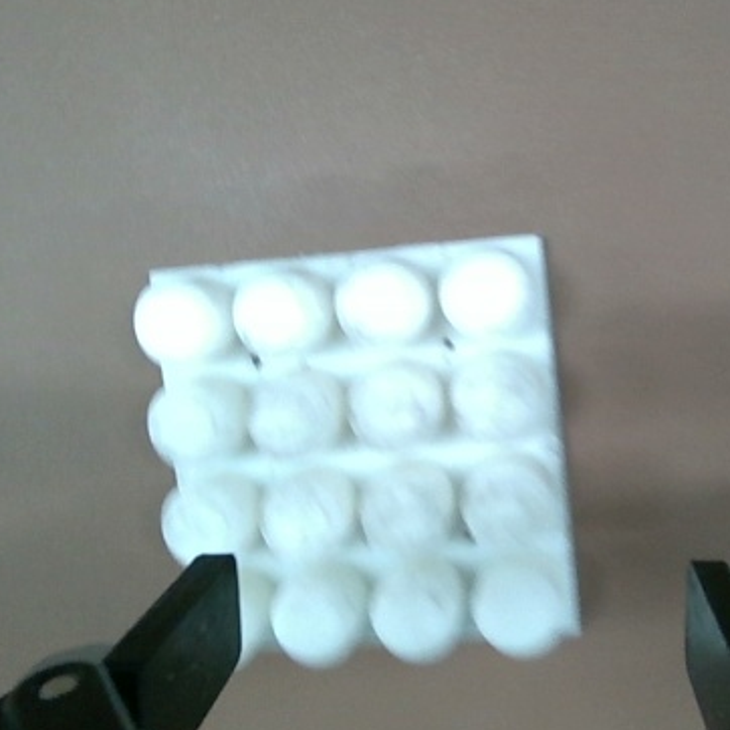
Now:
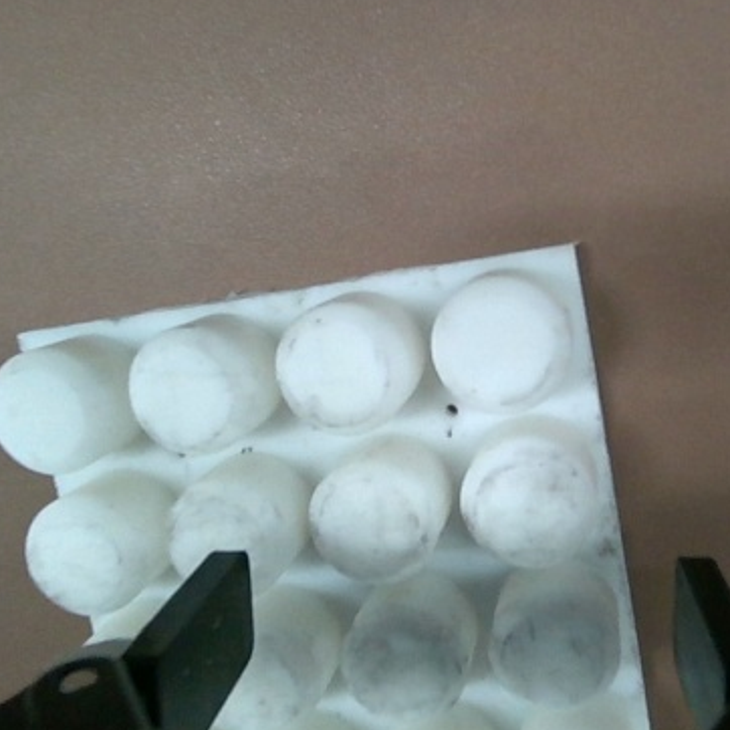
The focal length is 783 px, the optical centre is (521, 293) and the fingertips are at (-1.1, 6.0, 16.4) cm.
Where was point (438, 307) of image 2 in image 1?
[444, 270]
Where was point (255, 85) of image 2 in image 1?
[331, 114]
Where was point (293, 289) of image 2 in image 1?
[345, 252]
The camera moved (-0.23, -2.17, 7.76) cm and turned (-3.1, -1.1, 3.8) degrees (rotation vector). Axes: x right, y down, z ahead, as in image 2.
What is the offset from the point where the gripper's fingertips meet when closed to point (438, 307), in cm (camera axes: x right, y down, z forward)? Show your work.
Match in image 1: (444, 270)
Lens distortion: small
Without the rotation = (444, 270) rotated by (3.1, 1.1, -3.8) degrees = (456, 232)
Parallax in y = 232 - 307 = -75 px
Pixels from centre = 232 - 293 = -61 px
Depth = (focal length * move down - pixels from centre * move ahead) / parallax = (783 * (-2.17) - (-61) * 7.76) / (-75) = (-1699.11 - (-473.36)) / (-75) = -1225.75 / (-75) = 16.3 cm
Right of the camera = (x - centre x) * depth / focal length = (438 - 521) * 16.3 / 783 = -1.7 cm
Down from the camera = (y - centre y) * depth / focal length = (307 - 293) * 16.3 / 783 = 0.3 cm
Offset = (right, down, depth) - fingertips = (-1.7, 0.3, 16.3) - (-1.1, 6.0, 16.4) = (-0.6, -5.7, -0.1) cm
Between the fingers? no
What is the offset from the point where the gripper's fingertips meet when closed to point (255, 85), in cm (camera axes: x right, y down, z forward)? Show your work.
Match in image 1: (331, 114)
Lens distortion: small
Without the rotation = (331, 114) rotated by (3.1, 1.1, -3.8) degrees = (331, 82)
Parallax in x = 331 - 255 = 76 px
Pixels from centre = 331 - 521 = -190 px
Depth = (focal length * move right - pixels from centre * move ahead) / parallax = (783 * (-0.23) - (-190) * 7.76) / 76 = (-180.09 - (-1474.4)) / 76 = 1294.31 / 76 = 17.0 cm
Right of the camera = (x - centre x) * depth / focal length = (255 - 521) * 17.0 / 783 = -5.8 cm
Down from the camera = (y - centre y) * depth / focal length = (85 - 293) * 17.0 / 783 = -4.5 cm
Offset = (right, down, depth) - fingertips = (-5.8, -4.5, 17.0) - (-1.1, 6.0, 16.4) = (-4.7, -10.5, 0.6) cm
Between the fingers? no
